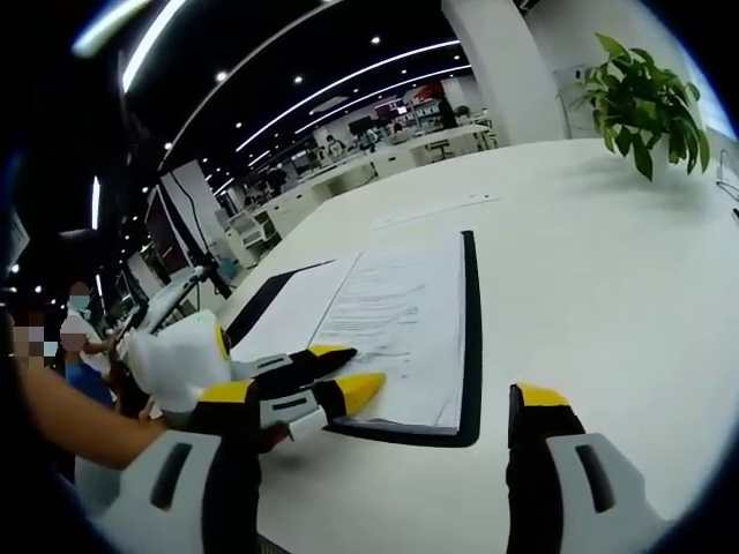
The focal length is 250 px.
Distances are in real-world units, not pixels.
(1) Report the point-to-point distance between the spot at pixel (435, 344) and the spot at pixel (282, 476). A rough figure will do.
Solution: 19 cm
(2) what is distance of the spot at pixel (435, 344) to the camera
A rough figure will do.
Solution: 21 cm
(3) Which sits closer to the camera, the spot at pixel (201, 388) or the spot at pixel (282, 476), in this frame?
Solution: the spot at pixel (201, 388)
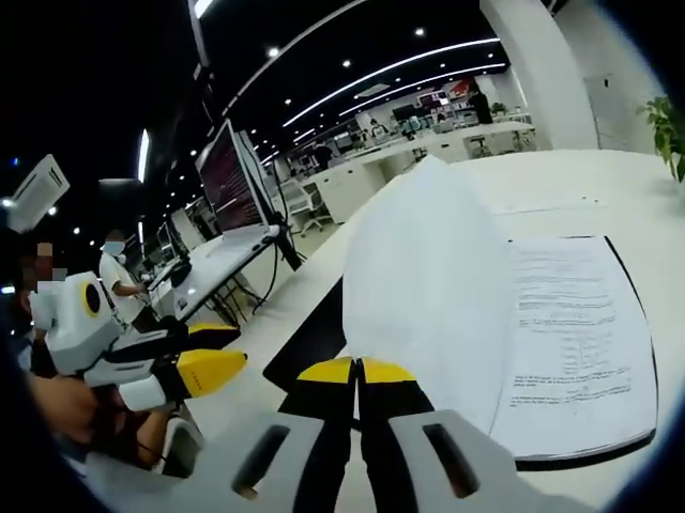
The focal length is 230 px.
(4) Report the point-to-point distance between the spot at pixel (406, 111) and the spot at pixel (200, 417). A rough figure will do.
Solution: 598 cm
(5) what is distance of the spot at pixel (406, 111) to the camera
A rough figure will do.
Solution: 448 cm
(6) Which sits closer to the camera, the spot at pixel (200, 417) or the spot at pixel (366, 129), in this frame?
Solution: the spot at pixel (200, 417)
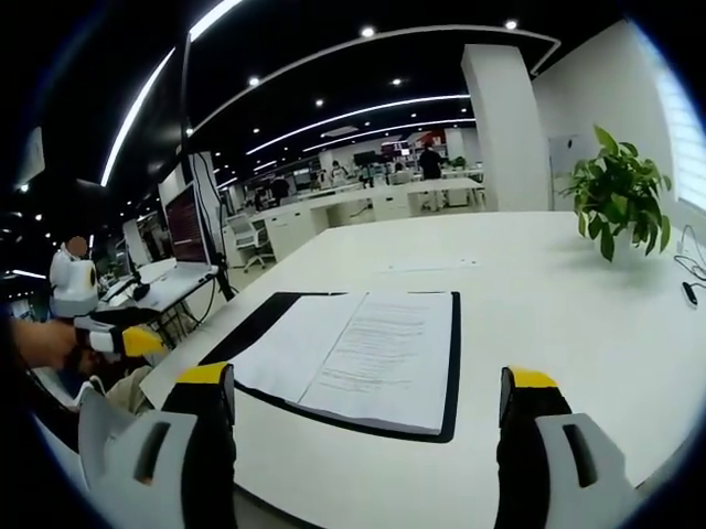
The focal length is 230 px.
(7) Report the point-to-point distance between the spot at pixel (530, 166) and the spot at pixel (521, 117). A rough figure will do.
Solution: 61 cm
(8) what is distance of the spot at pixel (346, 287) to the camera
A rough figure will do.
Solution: 58 cm
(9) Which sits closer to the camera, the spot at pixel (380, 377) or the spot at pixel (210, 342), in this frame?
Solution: the spot at pixel (380, 377)
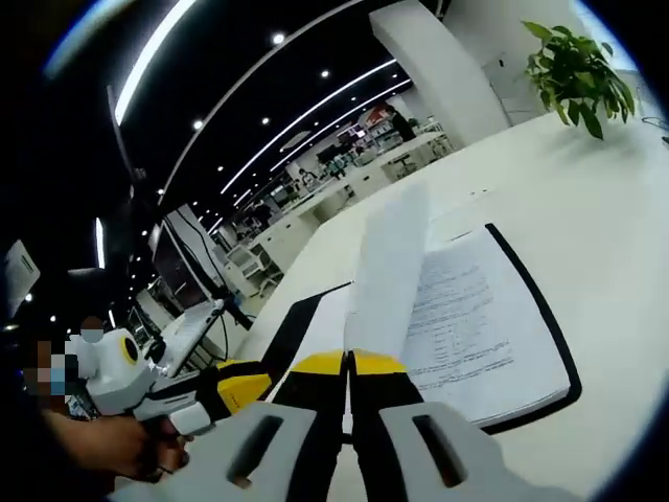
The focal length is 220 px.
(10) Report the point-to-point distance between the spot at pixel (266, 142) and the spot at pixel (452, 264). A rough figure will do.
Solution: 548 cm
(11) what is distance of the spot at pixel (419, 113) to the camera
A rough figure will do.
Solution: 533 cm
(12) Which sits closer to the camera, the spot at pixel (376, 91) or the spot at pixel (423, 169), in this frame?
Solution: the spot at pixel (423, 169)
